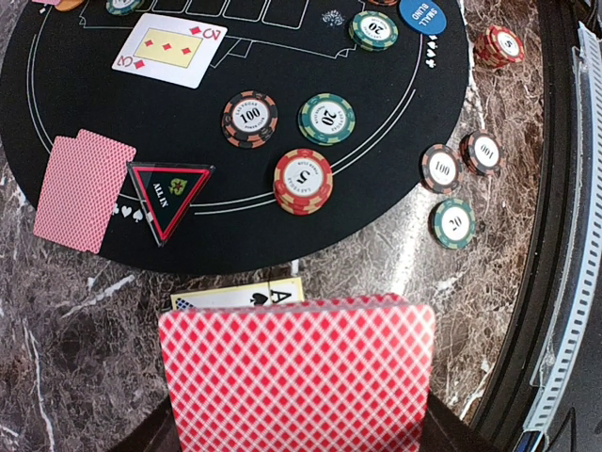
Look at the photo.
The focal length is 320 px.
How much distance lies between the surface at column 397, row 181 and the surface at column 331, row 142, point to point? Give it in inches. Write numbers in words. Two inches
What's the distance between the surface at column 256, row 309 and the surface at column 124, row 293? Give it in inches. Write numbers in words. Eight inches
The surface at column 256, row 309 and the surface at column 397, row 181: which one is nearer to the camera? The surface at column 256, row 309
How far is the surface at column 554, row 311 from where the picture was taken? Give it in inches. Write numbers in words. Nine inches
The surface at column 502, row 252 — depth? Give it in inches. Write numbers in words. Nine inches
What's the range from the camera to the surface at column 124, row 293? Give it in inches. Write numbers in words. Nine inches
